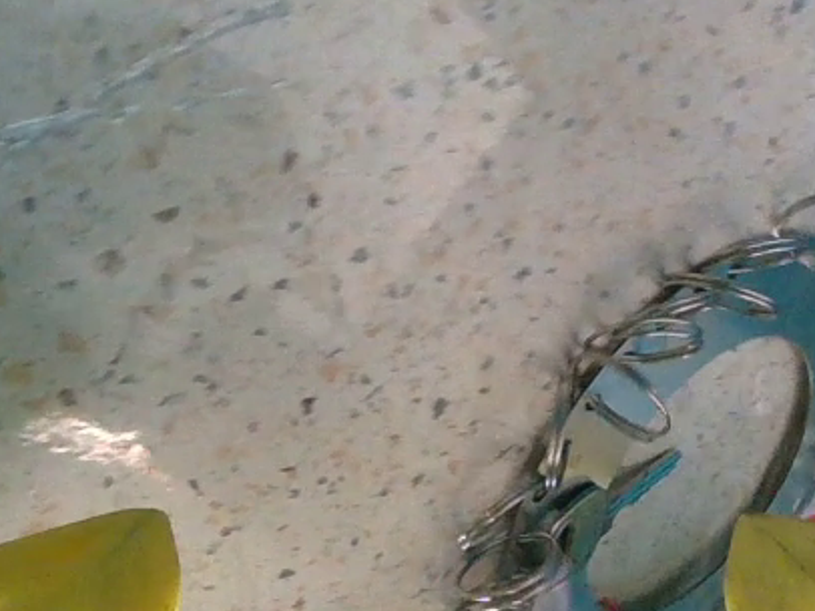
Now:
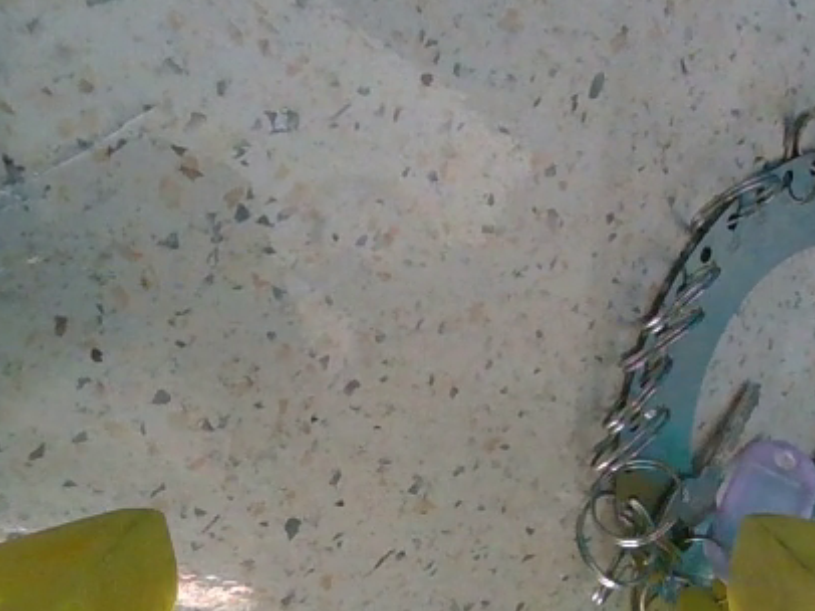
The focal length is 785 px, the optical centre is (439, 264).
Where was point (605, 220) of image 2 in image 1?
[768, 142]
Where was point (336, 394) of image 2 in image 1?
[507, 279]
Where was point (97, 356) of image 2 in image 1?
[313, 201]
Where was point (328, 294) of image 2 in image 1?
[526, 173]
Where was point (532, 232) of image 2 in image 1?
[708, 143]
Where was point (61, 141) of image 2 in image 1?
out of view
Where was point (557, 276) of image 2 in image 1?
[715, 192]
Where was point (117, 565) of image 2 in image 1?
on the gripper
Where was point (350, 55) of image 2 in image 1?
out of view
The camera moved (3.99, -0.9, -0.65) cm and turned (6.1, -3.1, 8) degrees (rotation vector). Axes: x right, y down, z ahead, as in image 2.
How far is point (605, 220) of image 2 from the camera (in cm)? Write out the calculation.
Same point in image 1: (768, 142)
Lens distortion: small
Corrected for the turn = (768, 142) rotated by (-6.1, 3.1, -8) degrees = (799, 177)
Disparity in x = 799 - 605 = 194 px
Pixels from centre = 799 - 439 = 360 px
Depth = (focal length × move right - pixels from centre × move ahead) / disparity = (785 × 3.99 - 360 × (-0.65)) / 194 = (3132.15 - (-234)) / 194 = 3366.15 / 194 = 17.4 cm
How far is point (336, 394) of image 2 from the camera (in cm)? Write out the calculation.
Same point in image 1: (507, 279)
Lens distortion: small
Corrected for the turn = (507, 279) rotated by (-6.1, 3.1, -8) degrees = (558, 350)
Disparity in x = 558 - 336 = 222 px
Pixels from centre = 558 - 439 = 119 px
Depth = (focal length × move right - pixels from centre × move ahead) / disparity = (785 × 3.99 - 119 × (-0.65)) / 222 = (3132.15 - (-77.35)) / 222 = 3209.5 / 222 = 14.5 cm
